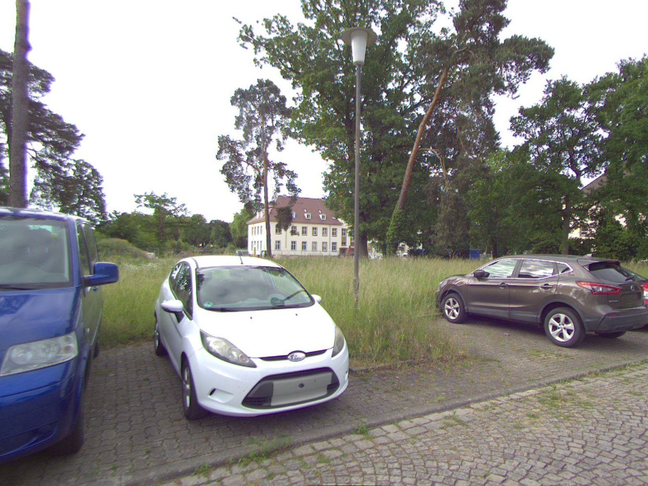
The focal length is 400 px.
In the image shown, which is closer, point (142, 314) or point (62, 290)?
point (62, 290)

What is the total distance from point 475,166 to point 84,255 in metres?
28.1

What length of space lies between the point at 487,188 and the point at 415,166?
23347mm

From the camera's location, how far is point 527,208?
3635cm

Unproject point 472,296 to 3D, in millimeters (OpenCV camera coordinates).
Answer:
(3304, 1146, 8669)

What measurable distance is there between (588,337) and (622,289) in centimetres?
125

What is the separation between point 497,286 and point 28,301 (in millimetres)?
7578

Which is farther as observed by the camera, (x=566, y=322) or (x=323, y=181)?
(x=323, y=181)

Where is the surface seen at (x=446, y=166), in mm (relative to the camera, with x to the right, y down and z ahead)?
(11214, -6756, 35885)

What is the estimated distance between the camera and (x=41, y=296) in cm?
308

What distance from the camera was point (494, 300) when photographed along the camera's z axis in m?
8.04

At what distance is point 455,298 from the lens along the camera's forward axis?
9.03 m

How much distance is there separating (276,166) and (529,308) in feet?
141

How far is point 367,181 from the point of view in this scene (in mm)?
33515

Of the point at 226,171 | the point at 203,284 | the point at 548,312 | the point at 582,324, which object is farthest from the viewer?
the point at 226,171

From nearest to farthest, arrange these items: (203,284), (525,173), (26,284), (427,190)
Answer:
(26,284) → (203,284) → (427,190) → (525,173)

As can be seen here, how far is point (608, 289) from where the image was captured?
648 centimetres

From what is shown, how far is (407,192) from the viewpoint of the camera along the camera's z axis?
32.4m

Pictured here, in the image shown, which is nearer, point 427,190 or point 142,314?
point 142,314

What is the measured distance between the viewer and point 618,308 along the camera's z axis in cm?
651

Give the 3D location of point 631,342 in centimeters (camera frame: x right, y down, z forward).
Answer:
(564, 175, 695)

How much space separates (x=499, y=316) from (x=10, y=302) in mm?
7879

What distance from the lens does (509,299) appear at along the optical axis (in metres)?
7.84
